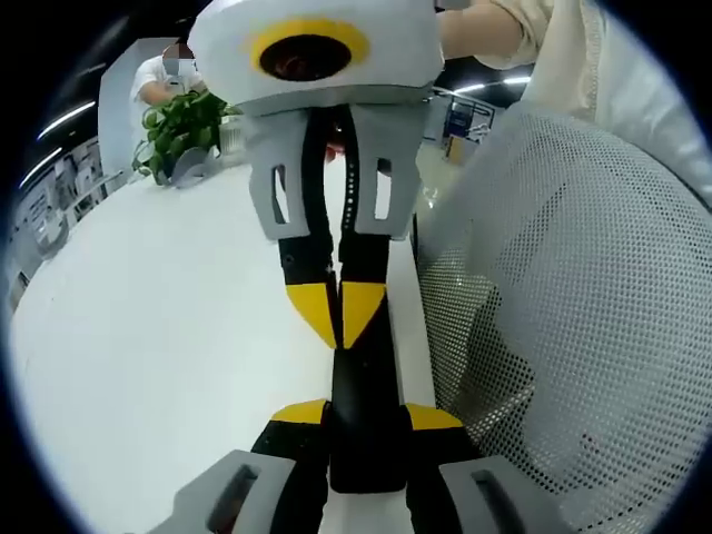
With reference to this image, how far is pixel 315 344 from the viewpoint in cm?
15.1

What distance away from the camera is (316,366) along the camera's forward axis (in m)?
0.14

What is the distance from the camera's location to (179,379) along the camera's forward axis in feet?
0.36

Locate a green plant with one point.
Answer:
[184,125]

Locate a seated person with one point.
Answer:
[167,69]

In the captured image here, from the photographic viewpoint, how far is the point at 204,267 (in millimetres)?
193

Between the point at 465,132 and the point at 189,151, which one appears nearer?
the point at 189,151

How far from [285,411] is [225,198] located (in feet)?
1.22

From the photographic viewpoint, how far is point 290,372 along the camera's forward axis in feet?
0.44

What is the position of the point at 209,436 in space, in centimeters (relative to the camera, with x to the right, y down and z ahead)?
(-9.1, 8.5, 9.1)

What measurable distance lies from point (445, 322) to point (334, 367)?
10.4 cm

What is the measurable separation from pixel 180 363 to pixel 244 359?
53 millimetres

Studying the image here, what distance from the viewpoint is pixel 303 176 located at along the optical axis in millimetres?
90

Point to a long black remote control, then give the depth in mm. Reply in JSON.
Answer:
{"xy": [364, 445], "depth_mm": 92}

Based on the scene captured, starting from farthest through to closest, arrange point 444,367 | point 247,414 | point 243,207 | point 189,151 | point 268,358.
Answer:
point 189,151 → point 243,207 → point 444,367 → point 268,358 → point 247,414

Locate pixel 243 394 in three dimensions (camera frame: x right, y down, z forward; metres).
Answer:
(-0.076, 0.064, 0.117)

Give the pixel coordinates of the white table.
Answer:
[167,334]

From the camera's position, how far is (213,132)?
39.2 centimetres

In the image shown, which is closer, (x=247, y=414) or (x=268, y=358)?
(x=247, y=414)

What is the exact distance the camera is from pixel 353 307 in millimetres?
116

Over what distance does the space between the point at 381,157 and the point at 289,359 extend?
0.13 m
